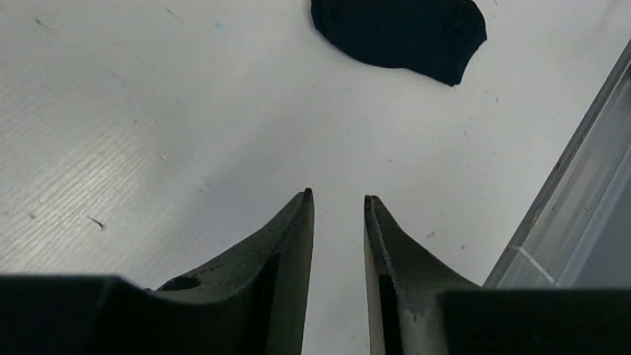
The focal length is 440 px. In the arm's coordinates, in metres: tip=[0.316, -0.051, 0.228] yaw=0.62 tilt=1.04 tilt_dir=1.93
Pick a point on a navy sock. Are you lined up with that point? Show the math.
Navy sock: pixel (397, 24)
Spot straight below the gripper: (239, 198)
Offset right in the picture ≈ 0.138 m
Offset up in the picture ≈ 0.166 m
Picture right, in the arm's axes = (cos(yaw), sin(yaw)) = (cos(0.62), sin(0.62)) = (0.814, 0.581)
Picture up, in the arm's axes = (-sin(yaw), cos(yaw)) = (-0.581, 0.814)
Move = offset right * picture right + offset up * picture up = 0.138 * (0.814, 0.581) + 0.166 * (-0.581, 0.814) = (0.016, 0.215) m
Goal = tip + move = (0.316, -0.051) + (0.016, 0.215) = (0.332, 0.164) m
Length of the move = sqrt(0.016^2 + 0.215^2) = 0.216 m
Lined up (within 0.02 m)? 0.216 >= 0.02, so no
